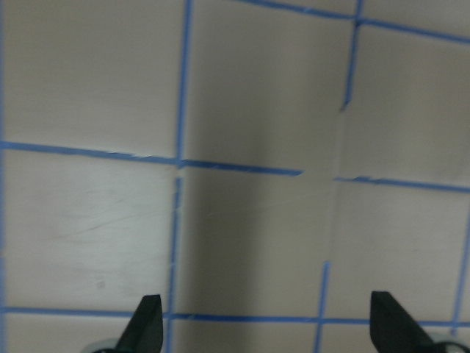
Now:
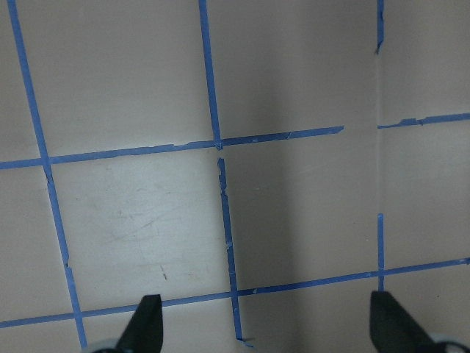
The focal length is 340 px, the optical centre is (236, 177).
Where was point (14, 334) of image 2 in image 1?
out of view
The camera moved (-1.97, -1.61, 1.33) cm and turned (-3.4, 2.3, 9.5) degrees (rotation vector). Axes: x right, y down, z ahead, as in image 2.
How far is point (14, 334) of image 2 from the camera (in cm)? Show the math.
In image 1: out of view, so can't triangulate
Depth by eye: about 51.9 cm
